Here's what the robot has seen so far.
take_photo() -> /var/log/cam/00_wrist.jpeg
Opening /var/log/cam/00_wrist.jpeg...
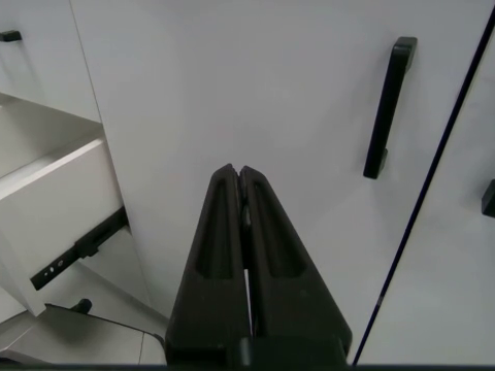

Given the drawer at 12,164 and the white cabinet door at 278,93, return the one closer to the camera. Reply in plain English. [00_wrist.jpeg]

It looks like the white cabinet door is nearer.

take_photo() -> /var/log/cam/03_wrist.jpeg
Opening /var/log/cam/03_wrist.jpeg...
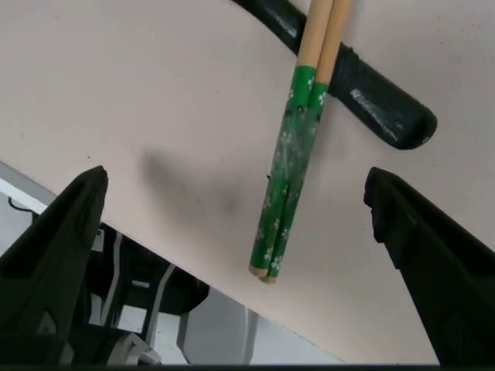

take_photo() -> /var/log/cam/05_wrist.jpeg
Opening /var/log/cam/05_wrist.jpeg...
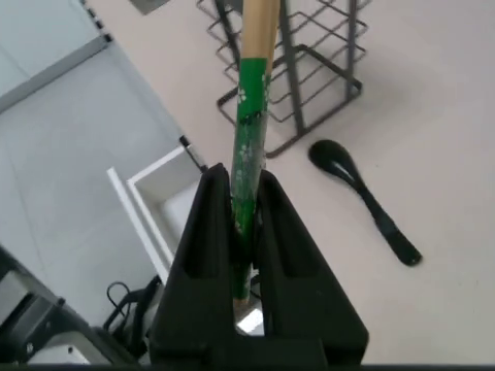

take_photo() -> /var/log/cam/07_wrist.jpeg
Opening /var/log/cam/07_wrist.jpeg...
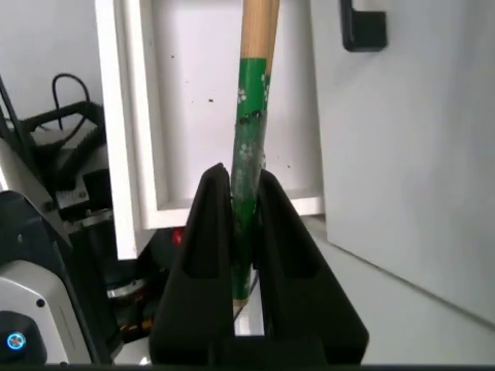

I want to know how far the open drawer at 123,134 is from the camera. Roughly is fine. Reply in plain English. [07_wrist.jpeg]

Its depth is about 12 inches.

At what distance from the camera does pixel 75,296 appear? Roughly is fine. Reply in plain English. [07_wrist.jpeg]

It's about 12 inches away.

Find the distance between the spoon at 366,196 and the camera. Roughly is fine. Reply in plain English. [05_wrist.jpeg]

Its depth is about 14 inches.

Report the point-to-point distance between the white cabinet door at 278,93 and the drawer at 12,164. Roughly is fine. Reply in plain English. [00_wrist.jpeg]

25 inches or so.

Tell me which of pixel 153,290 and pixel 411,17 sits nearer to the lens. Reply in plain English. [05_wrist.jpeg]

That would be pixel 411,17.

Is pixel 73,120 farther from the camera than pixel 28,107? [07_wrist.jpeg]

No.

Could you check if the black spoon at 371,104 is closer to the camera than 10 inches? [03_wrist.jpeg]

Yes.

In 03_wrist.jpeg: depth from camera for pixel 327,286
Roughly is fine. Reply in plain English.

It's 7 inches away.

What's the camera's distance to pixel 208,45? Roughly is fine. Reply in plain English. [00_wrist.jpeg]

12 inches.

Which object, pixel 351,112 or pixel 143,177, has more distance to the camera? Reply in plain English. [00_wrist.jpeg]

Looks like pixel 143,177.

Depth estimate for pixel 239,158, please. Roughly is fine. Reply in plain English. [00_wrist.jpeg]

Pixel 239,158 sits about 14 inches away.

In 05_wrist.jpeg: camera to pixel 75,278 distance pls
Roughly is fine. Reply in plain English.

About 51 inches.

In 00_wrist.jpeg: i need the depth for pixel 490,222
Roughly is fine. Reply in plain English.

11 inches, roughly.

